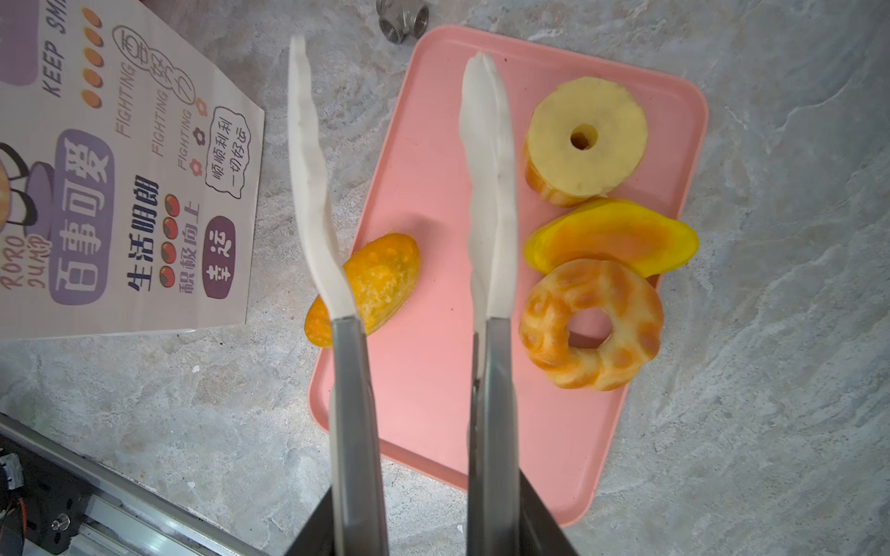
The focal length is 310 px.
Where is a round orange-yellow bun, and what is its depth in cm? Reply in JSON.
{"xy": [585, 284], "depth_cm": 23.6}
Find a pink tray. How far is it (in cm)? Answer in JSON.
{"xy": [418, 198], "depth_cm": 30.2}
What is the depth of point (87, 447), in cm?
34.0
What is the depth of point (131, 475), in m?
0.332
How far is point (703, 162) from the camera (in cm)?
27.7
